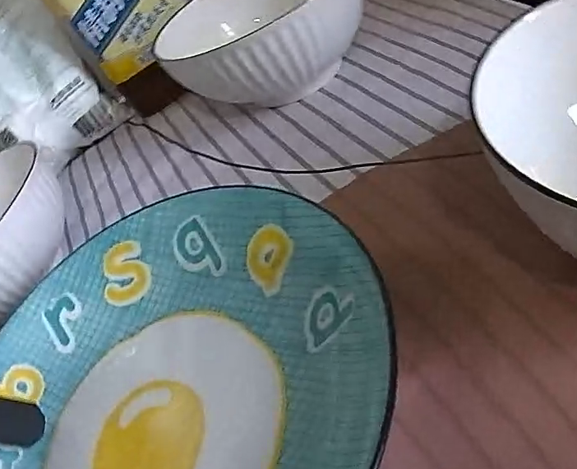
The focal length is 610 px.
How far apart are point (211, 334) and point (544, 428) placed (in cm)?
12.1

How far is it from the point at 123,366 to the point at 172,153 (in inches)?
6.01

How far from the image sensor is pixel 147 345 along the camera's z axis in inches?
9.12

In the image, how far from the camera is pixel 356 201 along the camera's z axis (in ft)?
0.80

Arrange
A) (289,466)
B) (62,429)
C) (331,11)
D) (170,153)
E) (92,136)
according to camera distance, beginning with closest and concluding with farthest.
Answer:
(289,466) → (62,429) → (331,11) → (170,153) → (92,136)

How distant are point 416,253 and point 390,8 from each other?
0.21 meters

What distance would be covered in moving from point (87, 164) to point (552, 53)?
31.1cm

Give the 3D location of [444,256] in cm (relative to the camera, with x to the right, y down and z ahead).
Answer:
(5.3, 0.6, 20.3)

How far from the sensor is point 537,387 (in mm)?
156

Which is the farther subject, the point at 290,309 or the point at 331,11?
the point at 331,11

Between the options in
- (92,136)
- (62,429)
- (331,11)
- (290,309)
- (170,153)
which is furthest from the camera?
(92,136)

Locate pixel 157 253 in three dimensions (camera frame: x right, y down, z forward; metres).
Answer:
(-0.053, 0.007, 0.244)

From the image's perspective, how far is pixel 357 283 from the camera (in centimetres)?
16.0

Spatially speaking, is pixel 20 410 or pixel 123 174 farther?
pixel 123 174

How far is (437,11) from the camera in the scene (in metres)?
0.33

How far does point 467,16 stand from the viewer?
31.0cm

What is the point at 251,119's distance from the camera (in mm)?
332

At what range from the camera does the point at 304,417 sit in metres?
0.17

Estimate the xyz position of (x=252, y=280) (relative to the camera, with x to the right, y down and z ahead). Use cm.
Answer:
(-1.3, 1.6, 21.5)

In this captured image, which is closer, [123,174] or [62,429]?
[62,429]

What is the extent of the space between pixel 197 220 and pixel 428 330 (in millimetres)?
100

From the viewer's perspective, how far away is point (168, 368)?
0.713ft

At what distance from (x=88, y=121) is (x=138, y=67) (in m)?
0.05
